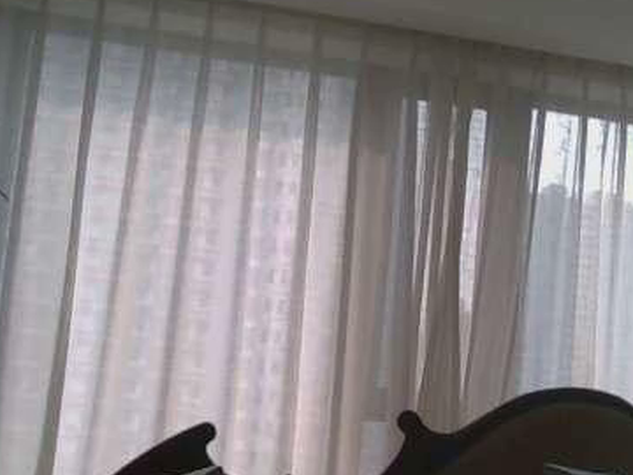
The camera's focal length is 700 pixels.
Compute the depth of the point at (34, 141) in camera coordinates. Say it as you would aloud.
two hundred forty-six centimetres
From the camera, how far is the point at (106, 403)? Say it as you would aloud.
two hundred thirty-three centimetres
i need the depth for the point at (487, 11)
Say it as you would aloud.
two hundred thirty-three centimetres
